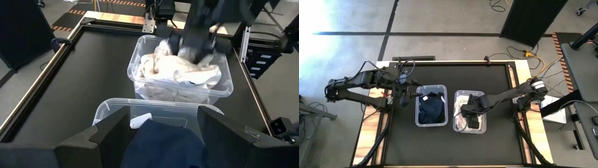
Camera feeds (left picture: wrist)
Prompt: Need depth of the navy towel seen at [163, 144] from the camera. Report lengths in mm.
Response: Roughly 293 mm from the viewpoint.

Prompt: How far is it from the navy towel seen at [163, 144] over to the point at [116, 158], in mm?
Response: I'd say 234 mm.

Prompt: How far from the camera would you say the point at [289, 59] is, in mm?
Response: That's 2202 mm.

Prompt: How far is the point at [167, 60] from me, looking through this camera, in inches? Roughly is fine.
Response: The point at [167, 60] sits about 13 in away.

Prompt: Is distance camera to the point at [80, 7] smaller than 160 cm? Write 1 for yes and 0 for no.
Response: 0

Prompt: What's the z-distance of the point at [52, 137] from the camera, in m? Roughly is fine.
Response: Looks like 0.39 m.

